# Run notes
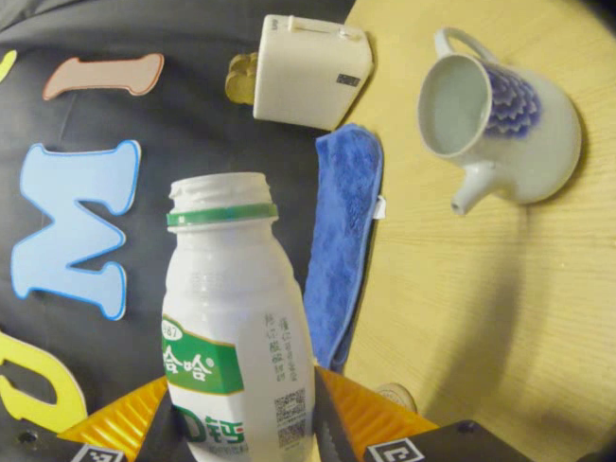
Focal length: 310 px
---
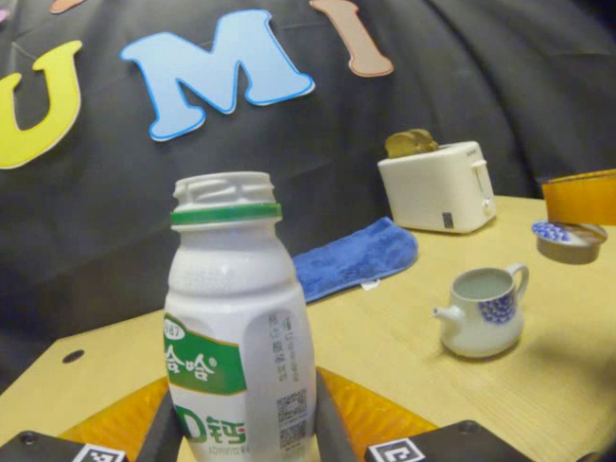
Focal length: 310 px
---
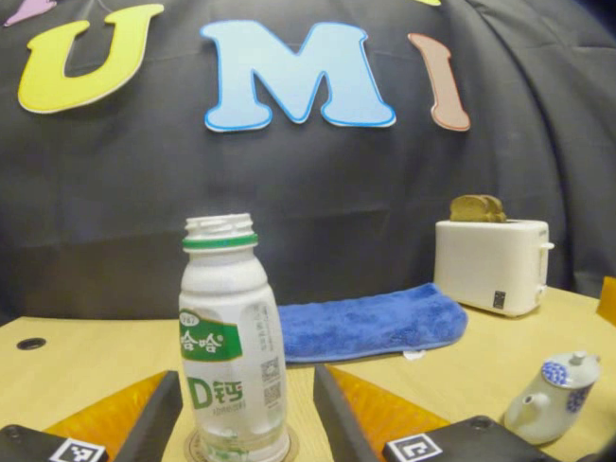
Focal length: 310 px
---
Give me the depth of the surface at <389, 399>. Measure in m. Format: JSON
{"answer_m": 0.113}
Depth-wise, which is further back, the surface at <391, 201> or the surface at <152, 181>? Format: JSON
{"answer": "surface at <391, 201>"}
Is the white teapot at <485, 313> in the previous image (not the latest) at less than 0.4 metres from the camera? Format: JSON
{"answer": true}
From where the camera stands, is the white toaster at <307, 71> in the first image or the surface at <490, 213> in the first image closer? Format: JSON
{"answer": "surface at <490, 213> in the first image"}
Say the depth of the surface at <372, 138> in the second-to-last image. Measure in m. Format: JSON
{"answer_m": 0.684}
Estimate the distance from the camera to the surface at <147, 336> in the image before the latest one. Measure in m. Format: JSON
{"answer_m": 0.463}
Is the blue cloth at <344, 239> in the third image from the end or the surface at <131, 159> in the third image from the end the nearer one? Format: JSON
{"answer": "blue cloth at <344, 239> in the third image from the end"}
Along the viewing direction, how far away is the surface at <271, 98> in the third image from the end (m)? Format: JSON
{"answer_m": 0.455}
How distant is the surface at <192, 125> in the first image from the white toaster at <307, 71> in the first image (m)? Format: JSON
{"answer_m": 0.277}
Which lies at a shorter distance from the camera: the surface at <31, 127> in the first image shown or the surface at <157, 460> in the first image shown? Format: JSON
{"answer": "surface at <157, 460> in the first image shown"}
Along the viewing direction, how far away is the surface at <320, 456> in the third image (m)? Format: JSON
{"answer_m": 0.185}
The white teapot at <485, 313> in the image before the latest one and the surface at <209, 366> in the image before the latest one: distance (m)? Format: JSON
{"answer_m": 0.218}
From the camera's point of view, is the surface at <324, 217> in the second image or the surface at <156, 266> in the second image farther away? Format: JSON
{"answer": "surface at <324, 217> in the second image"}
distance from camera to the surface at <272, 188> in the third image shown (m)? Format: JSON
{"answer_m": 0.530}
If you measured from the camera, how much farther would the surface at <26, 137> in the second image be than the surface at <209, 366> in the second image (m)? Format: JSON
{"answer_m": 0.357}
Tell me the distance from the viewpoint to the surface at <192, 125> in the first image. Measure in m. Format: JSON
{"answer_m": 0.540}
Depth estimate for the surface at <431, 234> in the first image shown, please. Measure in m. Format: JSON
{"answer_m": 0.260}
